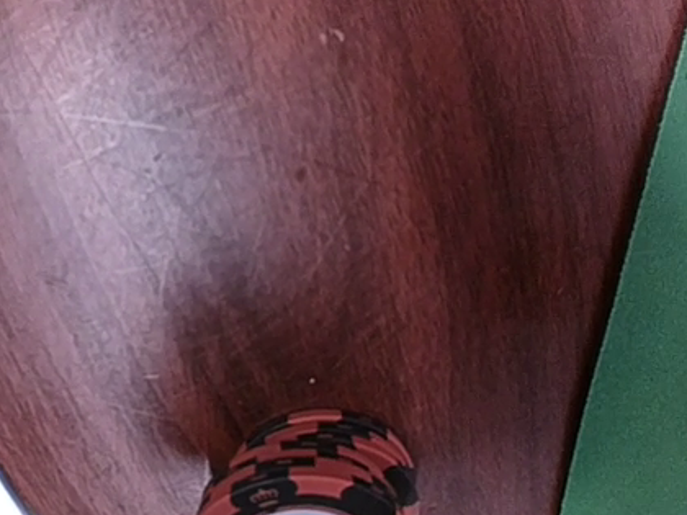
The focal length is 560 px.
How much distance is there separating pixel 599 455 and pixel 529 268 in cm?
5.0

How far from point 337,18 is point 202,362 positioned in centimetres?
6.7

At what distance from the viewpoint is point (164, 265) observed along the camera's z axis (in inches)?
3.79

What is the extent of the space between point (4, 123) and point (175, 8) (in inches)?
1.51

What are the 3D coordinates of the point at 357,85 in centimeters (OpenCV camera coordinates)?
(0.3, -2.9, 9.2)

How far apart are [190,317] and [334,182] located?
36 mm

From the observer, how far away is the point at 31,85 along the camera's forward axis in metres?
0.09

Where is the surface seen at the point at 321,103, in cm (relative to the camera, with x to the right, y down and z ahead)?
(-0.4, -2.6, 9.2)

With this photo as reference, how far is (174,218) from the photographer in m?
0.10

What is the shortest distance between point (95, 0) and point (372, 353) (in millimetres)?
83

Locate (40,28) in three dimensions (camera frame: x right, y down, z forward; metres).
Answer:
(-0.054, -0.042, 0.084)

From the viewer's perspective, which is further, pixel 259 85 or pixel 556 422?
pixel 556 422

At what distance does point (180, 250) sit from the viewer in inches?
3.78

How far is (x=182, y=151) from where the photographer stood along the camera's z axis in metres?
0.09

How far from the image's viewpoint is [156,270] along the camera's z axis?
96 millimetres

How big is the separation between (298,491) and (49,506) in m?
0.07

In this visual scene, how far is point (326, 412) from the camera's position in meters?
0.10

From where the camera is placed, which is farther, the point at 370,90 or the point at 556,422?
the point at 556,422

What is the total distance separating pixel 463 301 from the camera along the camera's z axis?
4.07 inches

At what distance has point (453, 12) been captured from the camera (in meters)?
0.09
